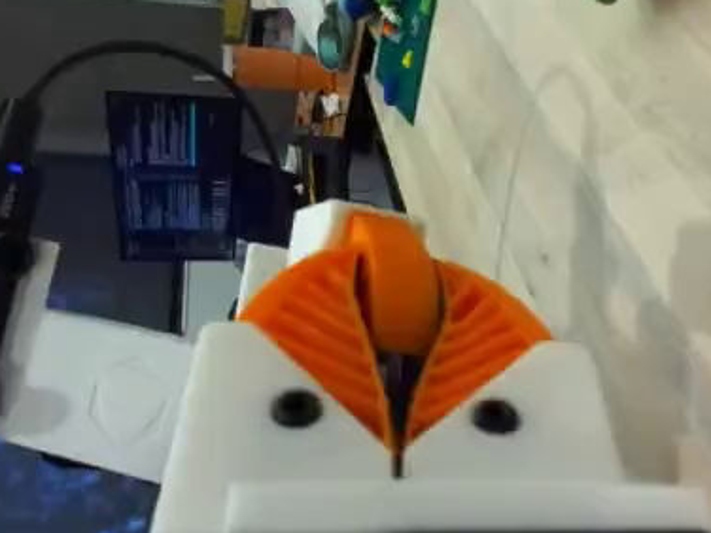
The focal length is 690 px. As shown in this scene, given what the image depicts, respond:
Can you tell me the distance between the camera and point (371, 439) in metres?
0.136

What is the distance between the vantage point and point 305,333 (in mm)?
166

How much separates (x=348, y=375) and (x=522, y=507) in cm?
5.5

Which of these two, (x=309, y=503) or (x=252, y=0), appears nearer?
(x=309, y=503)

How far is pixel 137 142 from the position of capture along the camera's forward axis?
1.954 metres

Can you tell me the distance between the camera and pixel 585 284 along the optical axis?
36.2 cm

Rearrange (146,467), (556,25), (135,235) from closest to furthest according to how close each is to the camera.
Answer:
1. (146,467)
2. (556,25)
3. (135,235)

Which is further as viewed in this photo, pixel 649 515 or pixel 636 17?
pixel 636 17

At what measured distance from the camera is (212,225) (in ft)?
7.354

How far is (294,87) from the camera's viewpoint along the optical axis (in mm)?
1654

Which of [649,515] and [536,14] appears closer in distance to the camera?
[649,515]

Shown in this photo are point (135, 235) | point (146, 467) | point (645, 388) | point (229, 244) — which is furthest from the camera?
point (229, 244)

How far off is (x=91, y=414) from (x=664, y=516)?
0.746 ft

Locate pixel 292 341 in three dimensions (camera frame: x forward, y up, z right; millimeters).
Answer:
(164, -17, -15)

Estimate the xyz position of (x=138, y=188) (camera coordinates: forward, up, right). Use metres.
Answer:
(2.049, 0.233, -0.637)

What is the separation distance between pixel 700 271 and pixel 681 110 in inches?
2.76

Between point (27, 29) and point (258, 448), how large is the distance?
3411mm

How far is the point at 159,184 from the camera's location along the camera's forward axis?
6.791 ft

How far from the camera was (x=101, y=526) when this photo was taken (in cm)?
221.0

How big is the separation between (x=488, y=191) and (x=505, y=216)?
3.2cm

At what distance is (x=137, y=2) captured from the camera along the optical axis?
3146 mm

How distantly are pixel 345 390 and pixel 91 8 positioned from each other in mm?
3381

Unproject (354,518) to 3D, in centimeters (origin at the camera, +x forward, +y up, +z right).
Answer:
(10.9, -3.9, 0.0)
